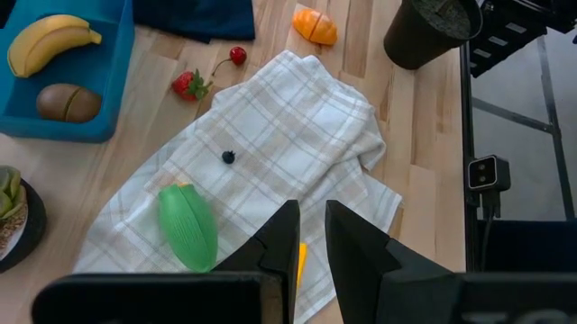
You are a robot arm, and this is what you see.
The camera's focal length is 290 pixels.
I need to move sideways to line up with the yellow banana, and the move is 26 centimeters left.
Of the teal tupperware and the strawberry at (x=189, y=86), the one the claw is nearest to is the strawberry.
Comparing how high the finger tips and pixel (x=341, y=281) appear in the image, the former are higher.
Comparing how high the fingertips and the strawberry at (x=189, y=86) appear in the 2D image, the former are lower.
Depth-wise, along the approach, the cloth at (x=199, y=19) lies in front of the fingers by 35 centimeters.
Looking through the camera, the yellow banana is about 32 centimeters away.
